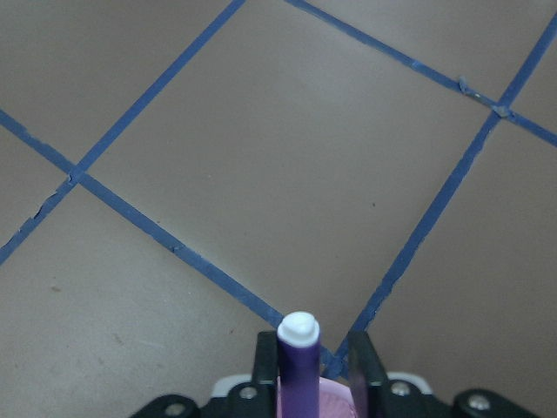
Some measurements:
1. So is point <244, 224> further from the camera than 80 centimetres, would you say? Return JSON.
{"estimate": false}
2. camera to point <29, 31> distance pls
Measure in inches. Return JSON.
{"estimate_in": 14.5}
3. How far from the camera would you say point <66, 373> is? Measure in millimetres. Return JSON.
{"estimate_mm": 271}
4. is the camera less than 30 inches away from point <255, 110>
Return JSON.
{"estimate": true}
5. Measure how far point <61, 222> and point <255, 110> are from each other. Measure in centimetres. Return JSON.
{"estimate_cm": 17.5}
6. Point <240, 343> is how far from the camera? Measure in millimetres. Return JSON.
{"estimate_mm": 275}
